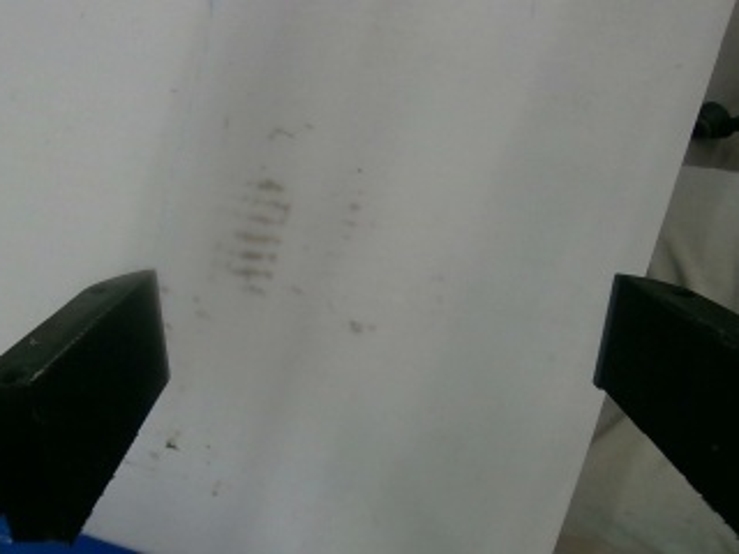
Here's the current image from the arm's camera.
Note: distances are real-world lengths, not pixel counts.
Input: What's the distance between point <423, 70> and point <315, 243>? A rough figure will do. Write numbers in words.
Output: twelve centimetres
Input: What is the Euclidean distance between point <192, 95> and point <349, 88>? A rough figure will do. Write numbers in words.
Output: ten centimetres
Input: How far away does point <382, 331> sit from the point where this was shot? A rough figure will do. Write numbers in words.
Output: thirty-one centimetres
